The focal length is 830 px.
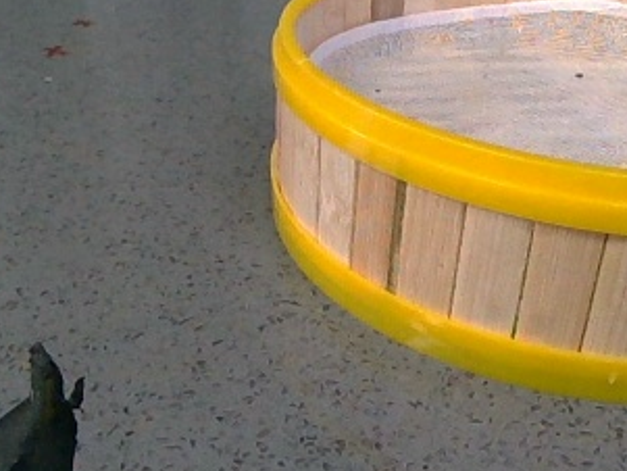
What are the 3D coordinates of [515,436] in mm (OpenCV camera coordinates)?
(51, 51, 208)

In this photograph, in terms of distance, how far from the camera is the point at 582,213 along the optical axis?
0.628 ft

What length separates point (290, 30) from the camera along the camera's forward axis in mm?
274

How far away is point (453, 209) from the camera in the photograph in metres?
0.206

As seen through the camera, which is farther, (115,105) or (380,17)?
(115,105)

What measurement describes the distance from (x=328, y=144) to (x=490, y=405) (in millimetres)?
83

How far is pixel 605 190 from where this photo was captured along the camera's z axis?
18.9 centimetres

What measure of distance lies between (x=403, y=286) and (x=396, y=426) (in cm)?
3.9

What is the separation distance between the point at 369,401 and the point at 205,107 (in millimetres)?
201

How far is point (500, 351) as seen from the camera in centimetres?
21.8

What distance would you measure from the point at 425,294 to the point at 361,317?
0.089ft

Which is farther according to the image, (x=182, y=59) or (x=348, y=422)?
(x=182, y=59)

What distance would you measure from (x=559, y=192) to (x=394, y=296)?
0.192 ft

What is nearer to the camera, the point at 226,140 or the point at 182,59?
the point at 226,140

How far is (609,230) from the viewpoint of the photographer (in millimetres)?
192

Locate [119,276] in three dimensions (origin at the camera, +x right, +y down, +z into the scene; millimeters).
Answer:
(-61, 13, 263)

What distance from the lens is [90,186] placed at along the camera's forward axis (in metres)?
0.314

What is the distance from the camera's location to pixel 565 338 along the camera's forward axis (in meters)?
0.211

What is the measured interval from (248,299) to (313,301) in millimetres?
20

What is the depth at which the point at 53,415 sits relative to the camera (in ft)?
0.302

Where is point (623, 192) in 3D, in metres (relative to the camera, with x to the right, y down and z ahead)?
(0.071, -0.010, 0.188)

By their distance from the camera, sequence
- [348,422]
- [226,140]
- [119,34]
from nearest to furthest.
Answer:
[348,422], [226,140], [119,34]

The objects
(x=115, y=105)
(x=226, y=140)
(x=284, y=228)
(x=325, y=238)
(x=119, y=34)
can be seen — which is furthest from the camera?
(x=119, y=34)
